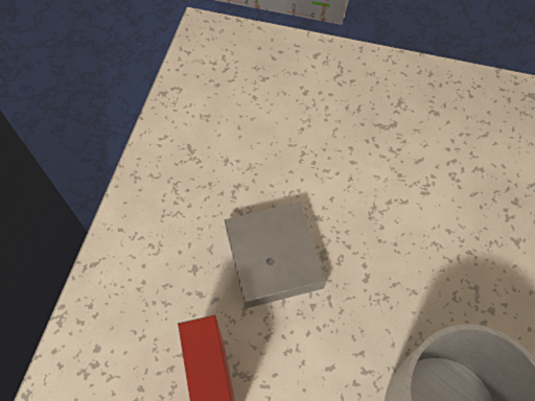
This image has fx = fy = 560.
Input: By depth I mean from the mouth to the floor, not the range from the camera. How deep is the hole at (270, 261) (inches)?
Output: 0.2
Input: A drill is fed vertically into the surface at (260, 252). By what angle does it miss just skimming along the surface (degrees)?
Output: 90
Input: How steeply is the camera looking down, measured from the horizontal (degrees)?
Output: 63
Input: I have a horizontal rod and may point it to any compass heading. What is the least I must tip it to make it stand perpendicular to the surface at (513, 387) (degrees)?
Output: 2
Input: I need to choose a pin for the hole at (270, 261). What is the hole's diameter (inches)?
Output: 0.2
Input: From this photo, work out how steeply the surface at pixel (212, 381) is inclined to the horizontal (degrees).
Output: 0
